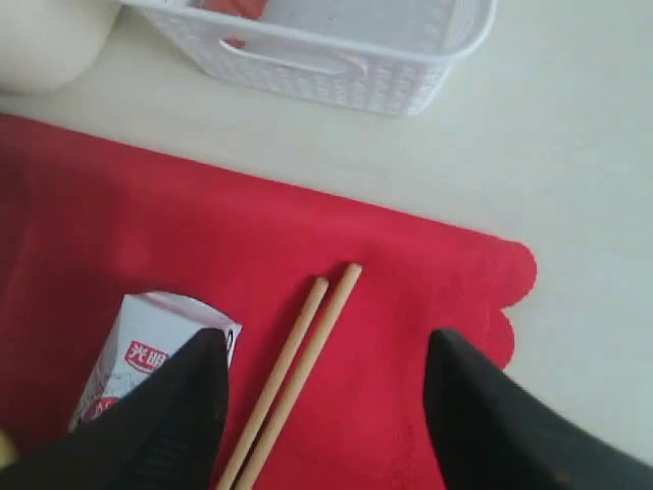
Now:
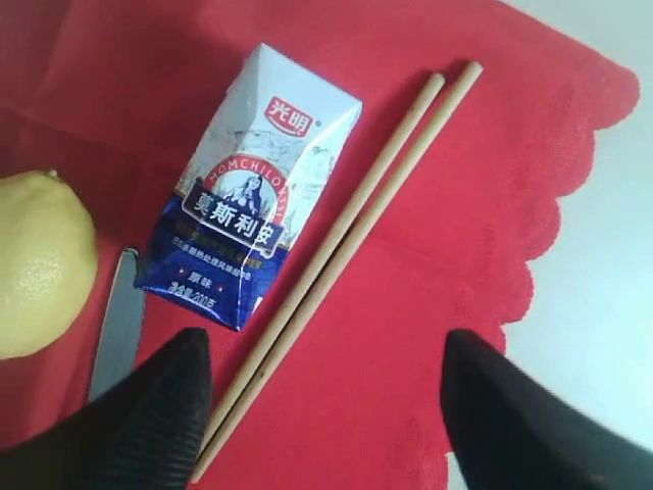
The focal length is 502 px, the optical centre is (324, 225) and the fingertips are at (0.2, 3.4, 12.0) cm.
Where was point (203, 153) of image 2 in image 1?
[86, 394]
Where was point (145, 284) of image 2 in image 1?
out of view
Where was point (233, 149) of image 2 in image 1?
[100, 393]
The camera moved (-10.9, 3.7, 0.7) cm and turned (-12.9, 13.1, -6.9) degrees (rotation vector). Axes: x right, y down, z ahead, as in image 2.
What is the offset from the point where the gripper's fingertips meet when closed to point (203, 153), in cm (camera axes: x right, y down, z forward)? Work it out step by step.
Same point in image 1: (86, 394)
Lens distortion: small
Without the rotation = (86, 394) rotated by (12.9, -13.1, 6.9) degrees = (-74, 251)
Disparity in x = -74 - 203 = -277 px
Pixels from centre = -74 - 324 = -398 px
Depth = (focal length · move right - pixels from centre · move ahead) / disparity = (502 · (-10.9) - (-398) · 0.7) / (-277) = (-5471.8 - (-278.6)) / (-277) = -5193.2 / (-277) = 18.7 cm
Right of the camera = (x - centre x) · depth / focal length = (203 - 324) · 18.7 / 502 = -4.5 cm
Down from the camera = (y - centre y) · depth / focal length = (153 - 225) · 18.7 / 502 = -2.7 cm
Offset = (right, down, depth) - fingertips = (-4.5, -2.7, 18.7) - (0.2, 3.4, 12.0) = (-4.7, -6.1, 6.7) cm
If I closed now, would that point be between the fingertips? no
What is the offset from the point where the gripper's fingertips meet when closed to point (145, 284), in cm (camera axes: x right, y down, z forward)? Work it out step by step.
Same point in image 1: out of view, so can't triangulate
Depth by eye ≈ 18.7 cm
Right of the camera = (x - centre x) · depth / focal length = (145 - 324) · 18.7 / 502 = -6.7 cm
Down from the camera = (y - centre y) · depth / focal length = (284 - 225) · 18.7 / 502 = 2.2 cm
Offset = (right, down, depth) - fingertips = (-6.7, 2.2, 18.7) - (0.2, 3.4, 12.0) = (-6.9, -1.2, 6.7) cm
If I closed now, would that point be between the fingertips? no
